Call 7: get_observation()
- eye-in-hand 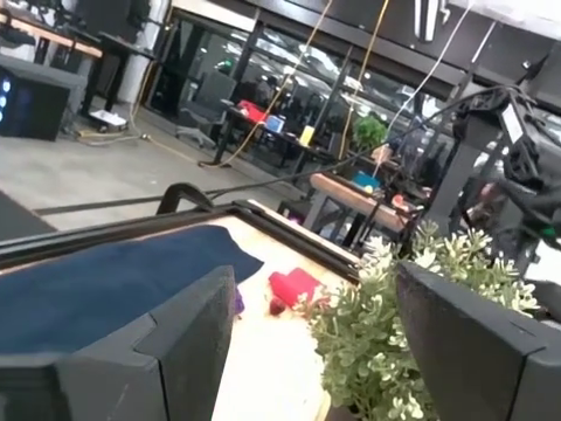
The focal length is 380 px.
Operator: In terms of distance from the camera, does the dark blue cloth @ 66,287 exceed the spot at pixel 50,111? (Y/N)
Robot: N
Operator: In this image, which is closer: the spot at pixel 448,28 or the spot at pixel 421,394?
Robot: the spot at pixel 421,394
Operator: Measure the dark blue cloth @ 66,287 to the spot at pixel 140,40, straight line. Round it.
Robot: around 15 feet
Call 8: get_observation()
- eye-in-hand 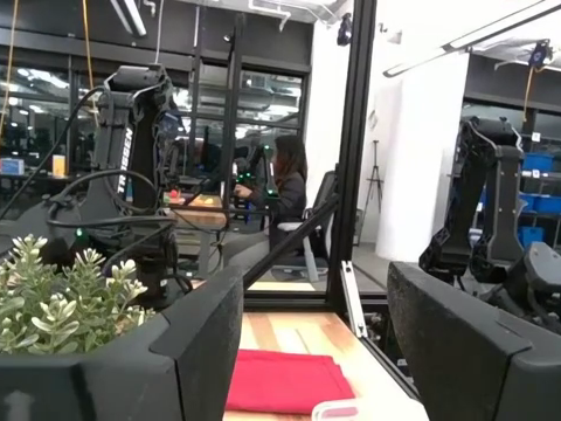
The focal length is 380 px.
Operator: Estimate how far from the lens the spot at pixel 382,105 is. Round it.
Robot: around 15 feet
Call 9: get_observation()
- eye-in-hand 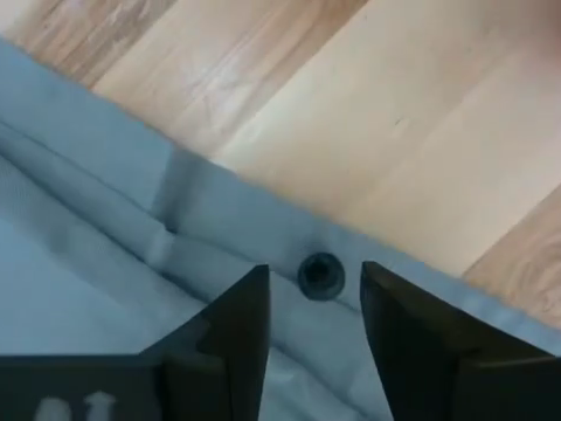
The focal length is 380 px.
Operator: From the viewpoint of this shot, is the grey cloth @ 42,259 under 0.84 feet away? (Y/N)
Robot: Y
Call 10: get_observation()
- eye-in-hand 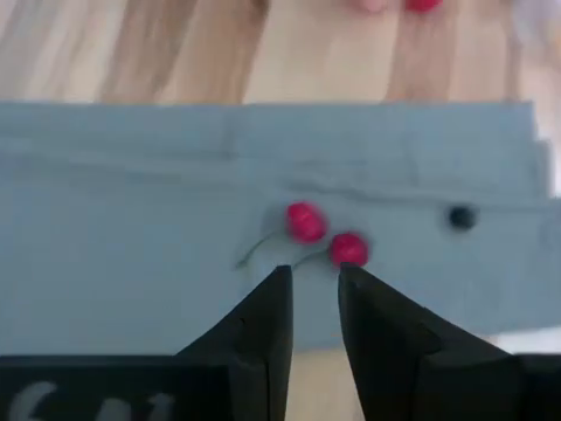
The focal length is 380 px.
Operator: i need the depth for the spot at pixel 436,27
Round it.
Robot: around 1 foot
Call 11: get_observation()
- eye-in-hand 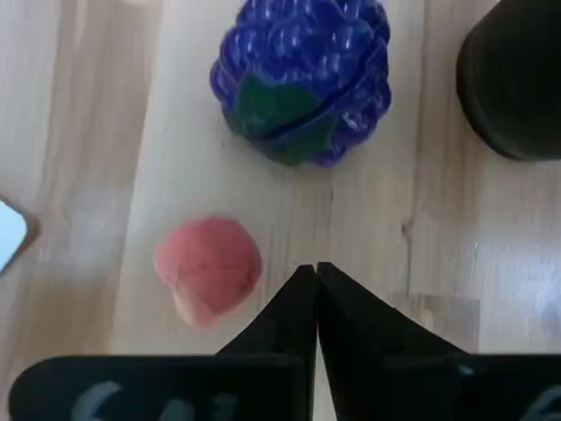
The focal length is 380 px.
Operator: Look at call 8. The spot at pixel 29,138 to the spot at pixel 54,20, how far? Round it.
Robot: around 4 feet
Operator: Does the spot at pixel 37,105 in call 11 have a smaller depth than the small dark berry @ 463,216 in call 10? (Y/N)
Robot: Y
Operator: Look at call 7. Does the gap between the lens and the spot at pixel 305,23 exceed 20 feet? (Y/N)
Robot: N
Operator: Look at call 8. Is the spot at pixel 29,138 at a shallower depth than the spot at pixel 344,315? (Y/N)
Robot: N
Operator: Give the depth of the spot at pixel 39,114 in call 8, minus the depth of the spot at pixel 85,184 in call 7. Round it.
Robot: 4 feet
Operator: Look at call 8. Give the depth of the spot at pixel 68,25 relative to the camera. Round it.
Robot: around 13 feet
